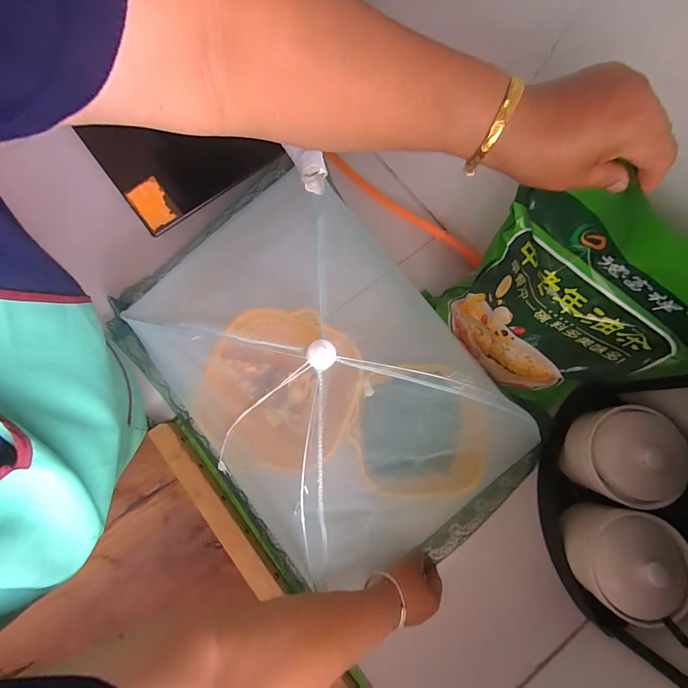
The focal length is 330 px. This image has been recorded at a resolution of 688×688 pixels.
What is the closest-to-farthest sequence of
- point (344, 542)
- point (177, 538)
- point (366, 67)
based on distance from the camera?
point (366, 67), point (344, 542), point (177, 538)

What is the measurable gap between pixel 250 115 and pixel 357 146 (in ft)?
0.249

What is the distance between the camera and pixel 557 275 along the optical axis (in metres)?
0.363

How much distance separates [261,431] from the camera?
0.472 meters

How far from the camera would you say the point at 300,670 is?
261mm

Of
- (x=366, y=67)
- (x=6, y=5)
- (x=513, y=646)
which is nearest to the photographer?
(x=6, y=5)

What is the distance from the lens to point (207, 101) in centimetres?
21.0

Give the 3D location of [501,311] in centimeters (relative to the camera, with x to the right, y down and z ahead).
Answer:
(19.5, -3.9, 42.7)

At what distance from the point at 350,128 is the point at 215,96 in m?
0.087

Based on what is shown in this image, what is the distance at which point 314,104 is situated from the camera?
8.32 inches

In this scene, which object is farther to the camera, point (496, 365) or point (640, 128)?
point (496, 365)

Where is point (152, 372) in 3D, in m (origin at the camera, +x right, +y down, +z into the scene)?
(-0.309, 0.047, 0.520)

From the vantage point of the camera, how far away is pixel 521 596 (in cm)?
54.5

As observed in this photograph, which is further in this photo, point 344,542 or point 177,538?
point 177,538

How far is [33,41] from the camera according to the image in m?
0.156

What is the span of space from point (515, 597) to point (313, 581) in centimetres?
39.9

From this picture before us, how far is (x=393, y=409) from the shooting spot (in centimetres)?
48.6

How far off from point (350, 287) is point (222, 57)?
37.7cm

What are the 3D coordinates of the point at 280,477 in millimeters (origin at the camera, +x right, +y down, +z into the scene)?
(-84, 175, 424)

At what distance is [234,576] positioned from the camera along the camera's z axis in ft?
1.429

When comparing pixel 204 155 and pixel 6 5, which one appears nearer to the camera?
pixel 6 5

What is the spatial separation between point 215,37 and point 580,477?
0.614 metres

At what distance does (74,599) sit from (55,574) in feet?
1.148
